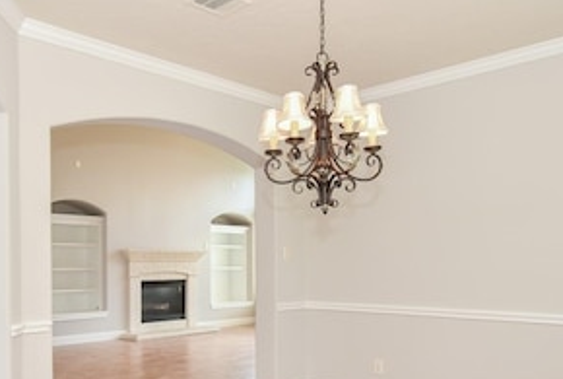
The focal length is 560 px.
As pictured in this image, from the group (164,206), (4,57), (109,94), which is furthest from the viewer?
(164,206)

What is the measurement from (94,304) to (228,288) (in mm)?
3025

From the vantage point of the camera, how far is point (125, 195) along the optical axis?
373 inches

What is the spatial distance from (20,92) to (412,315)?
3476 millimetres

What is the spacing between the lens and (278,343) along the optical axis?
5.14 m

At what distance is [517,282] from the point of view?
423 cm

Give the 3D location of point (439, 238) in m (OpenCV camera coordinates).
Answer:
(1.30, 0.43, 4.68)

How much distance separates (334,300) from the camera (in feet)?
17.4

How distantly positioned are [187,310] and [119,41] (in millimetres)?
6917

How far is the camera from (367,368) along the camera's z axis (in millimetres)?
4975

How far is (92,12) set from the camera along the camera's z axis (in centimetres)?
355

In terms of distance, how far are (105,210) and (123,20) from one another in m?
6.06

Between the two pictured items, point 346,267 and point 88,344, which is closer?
point 346,267

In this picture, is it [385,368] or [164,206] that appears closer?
[385,368]

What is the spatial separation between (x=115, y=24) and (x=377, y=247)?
2.84 metres

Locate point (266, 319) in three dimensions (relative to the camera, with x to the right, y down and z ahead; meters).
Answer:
(-0.15, 1.27, 5.21)

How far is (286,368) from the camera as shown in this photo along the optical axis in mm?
5172

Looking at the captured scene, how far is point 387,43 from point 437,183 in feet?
4.14

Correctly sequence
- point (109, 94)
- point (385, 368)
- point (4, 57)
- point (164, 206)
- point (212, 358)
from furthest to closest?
point (164, 206) > point (212, 358) > point (385, 368) > point (109, 94) > point (4, 57)

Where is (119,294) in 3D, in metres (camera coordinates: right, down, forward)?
(-2.77, 1.81, 9.18)

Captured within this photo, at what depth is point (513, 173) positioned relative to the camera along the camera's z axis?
436 cm

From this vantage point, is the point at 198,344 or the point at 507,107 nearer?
the point at 507,107

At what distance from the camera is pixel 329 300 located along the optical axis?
5345 mm
